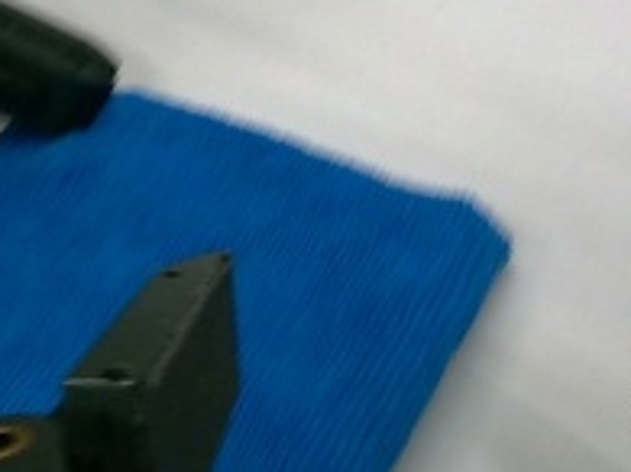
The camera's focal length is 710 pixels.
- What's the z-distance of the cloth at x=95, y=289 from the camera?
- 17.5 centimetres
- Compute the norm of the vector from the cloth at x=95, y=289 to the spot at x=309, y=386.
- 6.2 centimetres
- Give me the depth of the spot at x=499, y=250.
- 15.8 centimetres
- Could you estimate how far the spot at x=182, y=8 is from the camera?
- 25.4 centimetres
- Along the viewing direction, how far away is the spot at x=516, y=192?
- 17.8 centimetres
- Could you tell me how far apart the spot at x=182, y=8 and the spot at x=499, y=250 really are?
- 15.5 centimetres
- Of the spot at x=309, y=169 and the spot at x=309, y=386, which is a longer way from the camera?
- the spot at x=309, y=169
